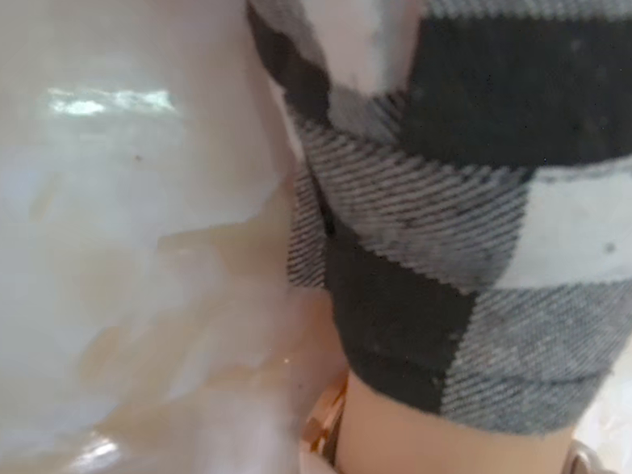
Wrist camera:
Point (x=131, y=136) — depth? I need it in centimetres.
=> Along the camera's viewing axis, point (x=131, y=136) is 8.9 centimetres out.
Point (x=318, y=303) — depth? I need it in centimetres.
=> Along the camera's viewing axis, point (x=318, y=303) is 11.2 centimetres out.
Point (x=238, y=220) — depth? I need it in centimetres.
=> Along the camera's viewing axis, point (x=238, y=220) is 10.0 centimetres out.
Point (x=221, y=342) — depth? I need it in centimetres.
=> Along the camera's viewing axis, point (x=221, y=342) is 10.4 centimetres out.
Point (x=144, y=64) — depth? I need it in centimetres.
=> Along the camera's viewing axis, point (x=144, y=64) is 8.8 centimetres out.
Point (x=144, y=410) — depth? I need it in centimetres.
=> Along the camera's viewing axis, point (x=144, y=410) is 10.0 centimetres out.
